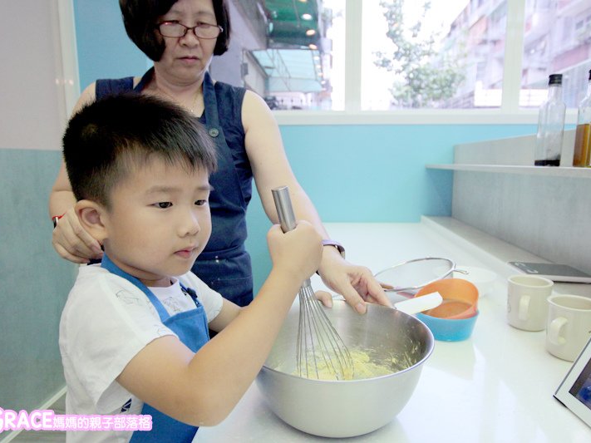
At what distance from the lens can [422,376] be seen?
0.70m

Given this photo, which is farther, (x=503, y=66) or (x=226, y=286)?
(x=503, y=66)

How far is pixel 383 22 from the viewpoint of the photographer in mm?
2448

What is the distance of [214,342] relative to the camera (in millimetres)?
471

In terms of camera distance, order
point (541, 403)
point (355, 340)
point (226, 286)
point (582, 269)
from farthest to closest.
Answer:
point (582, 269), point (226, 286), point (355, 340), point (541, 403)

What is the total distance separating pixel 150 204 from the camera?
55 cm

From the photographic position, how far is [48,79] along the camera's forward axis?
218 centimetres

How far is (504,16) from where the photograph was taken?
2.34 meters

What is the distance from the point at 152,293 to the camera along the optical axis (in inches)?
24.3

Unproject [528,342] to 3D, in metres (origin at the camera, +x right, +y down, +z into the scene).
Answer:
(0.47, 0.24, 0.83)

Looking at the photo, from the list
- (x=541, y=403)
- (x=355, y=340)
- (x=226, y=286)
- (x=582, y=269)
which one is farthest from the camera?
(x=582, y=269)

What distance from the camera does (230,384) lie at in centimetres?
46

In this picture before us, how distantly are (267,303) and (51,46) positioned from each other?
2.31 metres

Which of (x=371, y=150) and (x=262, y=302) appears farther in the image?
(x=371, y=150)

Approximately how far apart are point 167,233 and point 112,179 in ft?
0.35

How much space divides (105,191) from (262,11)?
2343 millimetres

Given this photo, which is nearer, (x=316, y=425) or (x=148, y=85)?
(x=316, y=425)

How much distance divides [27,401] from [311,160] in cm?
179

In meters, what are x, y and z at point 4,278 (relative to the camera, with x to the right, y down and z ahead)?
(-1.16, 0.23, 1.68)

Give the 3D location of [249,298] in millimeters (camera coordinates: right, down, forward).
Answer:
(-117, 198, 1066)

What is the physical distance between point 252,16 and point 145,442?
2.51 metres

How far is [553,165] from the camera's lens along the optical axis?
114 cm

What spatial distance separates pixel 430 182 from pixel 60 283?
203 centimetres
